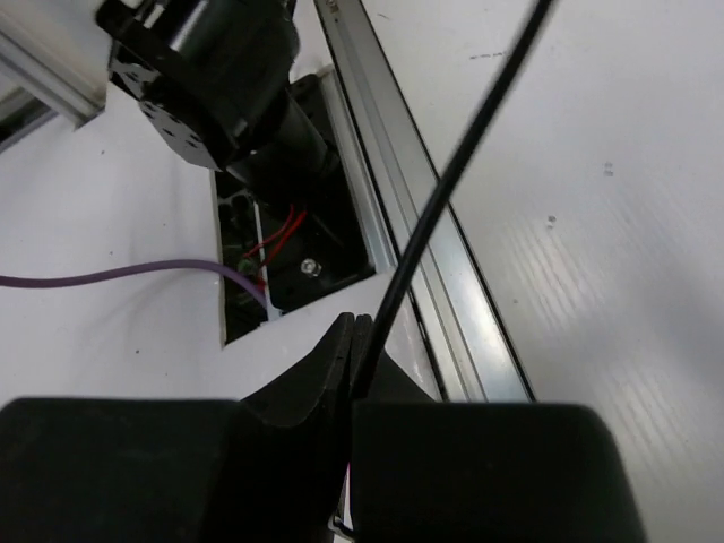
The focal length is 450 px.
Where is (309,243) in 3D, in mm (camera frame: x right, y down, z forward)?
(-41, -16, 294)

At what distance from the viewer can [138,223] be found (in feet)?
1.269

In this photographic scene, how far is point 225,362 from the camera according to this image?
0.928ft

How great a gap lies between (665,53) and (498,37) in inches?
4.20

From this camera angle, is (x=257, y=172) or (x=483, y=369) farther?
(x=257, y=172)

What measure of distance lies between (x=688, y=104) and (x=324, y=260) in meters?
0.221

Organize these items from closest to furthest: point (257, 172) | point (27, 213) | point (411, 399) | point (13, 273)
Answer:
point (411, 399)
point (257, 172)
point (13, 273)
point (27, 213)

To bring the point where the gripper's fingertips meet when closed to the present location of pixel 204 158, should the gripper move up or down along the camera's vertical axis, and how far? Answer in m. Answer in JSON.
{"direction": "up", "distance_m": 0.077}

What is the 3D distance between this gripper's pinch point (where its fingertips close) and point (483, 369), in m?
0.101

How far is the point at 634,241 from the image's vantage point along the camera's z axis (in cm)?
21.7

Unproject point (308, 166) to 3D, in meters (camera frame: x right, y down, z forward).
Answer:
(-0.042, -0.066, 0.290)

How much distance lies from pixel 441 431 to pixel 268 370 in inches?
9.73

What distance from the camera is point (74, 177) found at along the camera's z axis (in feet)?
1.547

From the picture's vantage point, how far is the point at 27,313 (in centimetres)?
40.0

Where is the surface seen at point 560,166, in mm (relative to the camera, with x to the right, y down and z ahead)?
(106, -57, 249)

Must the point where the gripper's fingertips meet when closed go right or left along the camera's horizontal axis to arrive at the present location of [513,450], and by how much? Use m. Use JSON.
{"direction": "right", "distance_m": 0.016}

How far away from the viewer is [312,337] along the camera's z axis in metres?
0.261

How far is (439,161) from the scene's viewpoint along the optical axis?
0.286m

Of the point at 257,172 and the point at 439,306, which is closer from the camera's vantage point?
the point at 439,306

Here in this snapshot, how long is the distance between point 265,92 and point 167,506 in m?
0.220

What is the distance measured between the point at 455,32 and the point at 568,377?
0.263 meters

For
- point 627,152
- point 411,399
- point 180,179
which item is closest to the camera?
point 411,399

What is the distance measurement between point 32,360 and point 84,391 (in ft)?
0.277

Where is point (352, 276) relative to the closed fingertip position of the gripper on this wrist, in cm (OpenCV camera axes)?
(-0.6, -1.4, 11.9)

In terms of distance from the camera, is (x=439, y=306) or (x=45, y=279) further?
(x=45, y=279)

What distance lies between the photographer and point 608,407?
0.631 feet

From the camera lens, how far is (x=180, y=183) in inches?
15.21
